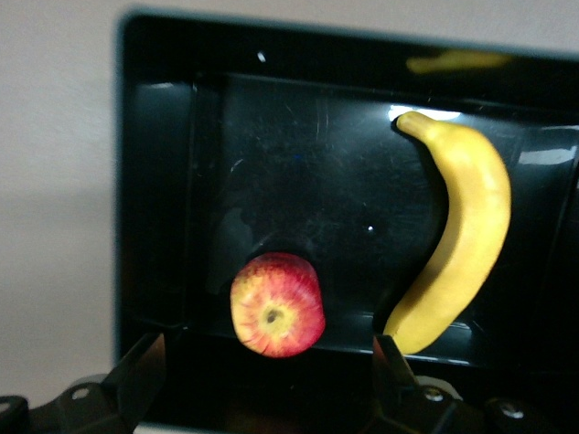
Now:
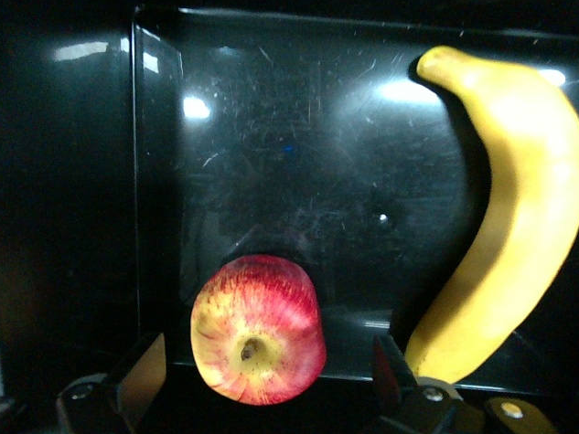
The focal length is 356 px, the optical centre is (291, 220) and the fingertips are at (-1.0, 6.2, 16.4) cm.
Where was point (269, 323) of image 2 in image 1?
[287, 297]
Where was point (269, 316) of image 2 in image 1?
[287, 293]
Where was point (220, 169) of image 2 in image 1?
[251, 188]
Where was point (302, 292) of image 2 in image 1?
[310, 278]
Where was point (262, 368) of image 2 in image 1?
[281, 330]
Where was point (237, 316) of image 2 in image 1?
[265, 292]
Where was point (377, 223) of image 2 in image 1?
[365, 232]
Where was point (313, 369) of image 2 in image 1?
[316, 331]
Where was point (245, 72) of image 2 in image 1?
[273, 120]
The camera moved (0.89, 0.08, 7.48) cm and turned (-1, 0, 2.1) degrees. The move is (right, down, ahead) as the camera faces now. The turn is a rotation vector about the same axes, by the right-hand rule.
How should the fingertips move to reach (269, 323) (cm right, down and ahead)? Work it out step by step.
Match in image 1: (287, 297)
Lens distortion: small
Corrected for the turn = (287, 297) rotated by (1, 0, -2.1) degrees = (290, 291)
Shift in y = 291 - 323 = -32 px
Pixels from centre = 291 - 220 = 71 px
Depth = (focal length · move down - pixels from centre · move ahead) / shift = (356 · 0.08 - 71 · 7.48) / (-32) = (28.48 - 531.08) / (-32) = -502.6 / (-32) = 15.7 cm
Right of the camera = (x - centre x) · depth / focal length = (269 - 291) · 15.7 / 356 = -1.0 cm
Down from the camera = (y - centre y) · depth / focal length = (323 - 220) · 15.7 / 356 = 4.5 cm
Offset = (right, down, depth) - fingertips = (-1.0, 4.5, 15.7) - (-1.0, 6.2, 16.4) = (0.0, -1.7, -0.7) cm
Between the fingers? maybe
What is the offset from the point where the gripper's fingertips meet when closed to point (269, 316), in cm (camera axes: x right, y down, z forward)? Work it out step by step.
Match in image 1: (287, 293)
Lens distortion: small
Corrected for the turn = (287, 293) rotated by (1, 0, -2.1) degrees = (290, 287)
Shift in y = 287 - 316 = -29 px
Pixels from centre = 287 - 220 = 67 px
Depth = (focal length · move down - pixels from centre · move ahead) / shift = (356 · 0.08 - 67 · 7.48) / (-29) = (28.48 - 501.16) / (-29) = -472.68 / (-29) = 16.3 cm
Right of the camera = (x - centre x) · depth / focal length = (269 - 291) · 16.3 / 356 = -1.0 cm
Down from the camera = (y - centre y) · depth / focal length = (316 - 220) · 16.3 / 356 = 4.4 cm
Offset = (right, down, depth) - fingertips = (-1.0, 4.4, 16.3) - (-1.0, 6.2, 16.4) = (0.0, -1.8, -0.1) cm
Between the fingers? no
